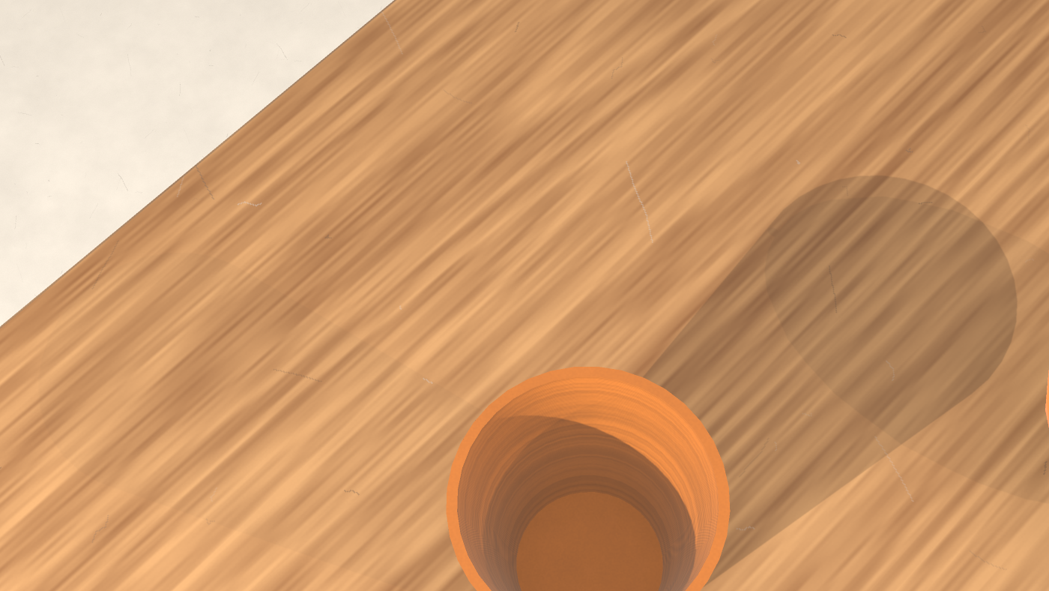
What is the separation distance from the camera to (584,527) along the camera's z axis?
1.475 ft

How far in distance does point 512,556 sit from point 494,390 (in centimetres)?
6.1

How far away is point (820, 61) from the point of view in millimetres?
518

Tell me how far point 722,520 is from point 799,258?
14.9 cm

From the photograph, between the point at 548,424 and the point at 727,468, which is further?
the point at 727,468

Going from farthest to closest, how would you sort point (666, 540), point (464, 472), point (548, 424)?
point (666, 540), point (548, 424), point (464, 472)

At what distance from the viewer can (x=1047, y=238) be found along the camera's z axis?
48.6 centimetres

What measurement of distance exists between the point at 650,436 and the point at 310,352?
0.140m

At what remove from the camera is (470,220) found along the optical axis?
0.500m

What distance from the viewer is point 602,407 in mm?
399

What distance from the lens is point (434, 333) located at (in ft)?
1.586

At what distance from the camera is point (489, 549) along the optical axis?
0.406m

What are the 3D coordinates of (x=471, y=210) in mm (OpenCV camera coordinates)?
(-19, -31, 502)

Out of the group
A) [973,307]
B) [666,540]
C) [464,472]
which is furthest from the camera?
[973,307]

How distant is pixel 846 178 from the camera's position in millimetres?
499

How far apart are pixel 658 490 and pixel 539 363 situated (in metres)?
0.074

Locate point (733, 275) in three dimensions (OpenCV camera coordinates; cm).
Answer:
(7.4, -0.7, 48.6)

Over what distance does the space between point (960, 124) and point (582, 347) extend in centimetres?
16.4

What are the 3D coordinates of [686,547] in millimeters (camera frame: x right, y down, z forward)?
(48, 74, 406)

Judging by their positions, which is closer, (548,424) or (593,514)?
(548,424)

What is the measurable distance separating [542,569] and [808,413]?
0.105 meters

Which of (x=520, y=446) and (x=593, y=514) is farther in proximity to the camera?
(x=593, y=514)

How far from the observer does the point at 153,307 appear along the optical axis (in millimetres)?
493
